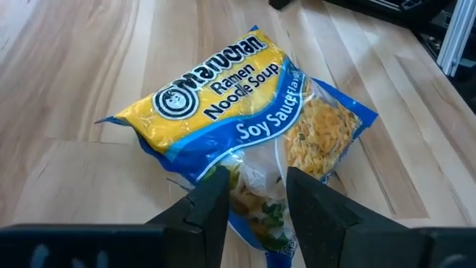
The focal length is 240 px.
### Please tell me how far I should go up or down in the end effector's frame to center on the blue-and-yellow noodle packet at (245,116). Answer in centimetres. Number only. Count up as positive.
2.2

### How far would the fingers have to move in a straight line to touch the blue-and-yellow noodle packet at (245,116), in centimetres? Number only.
3.4

